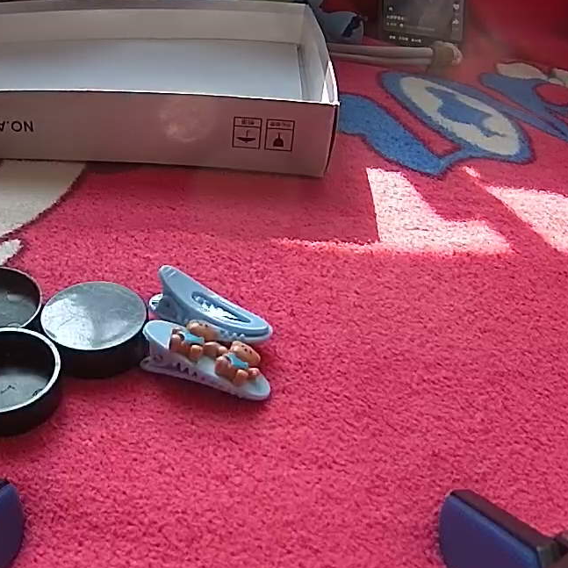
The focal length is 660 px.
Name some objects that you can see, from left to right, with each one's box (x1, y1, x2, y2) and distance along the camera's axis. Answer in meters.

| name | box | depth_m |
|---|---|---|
| black round cap | [40, 282, 147, 377] | 0.190 |
| blue hair clip | [141, 320, 271, 401] | 0.182 |
| blue hair clip | [149, 265, 273, 344] | 0.196 |

